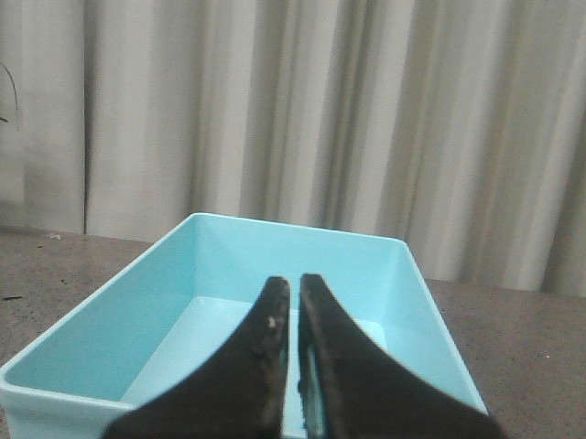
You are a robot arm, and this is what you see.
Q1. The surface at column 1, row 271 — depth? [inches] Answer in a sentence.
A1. Seen from the camera, the surface at column 1, row 271 lies at a depth of 20.8 inches.

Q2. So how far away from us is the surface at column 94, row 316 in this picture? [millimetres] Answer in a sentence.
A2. The depth of the surface at column 94, row 316 is 293 millimetres.

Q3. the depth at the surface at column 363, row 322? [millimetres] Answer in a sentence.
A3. The surface at column 363, row 322 sits 508 millimetres from the camera.

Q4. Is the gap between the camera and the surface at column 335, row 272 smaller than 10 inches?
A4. No

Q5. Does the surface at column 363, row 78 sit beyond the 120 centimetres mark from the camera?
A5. No

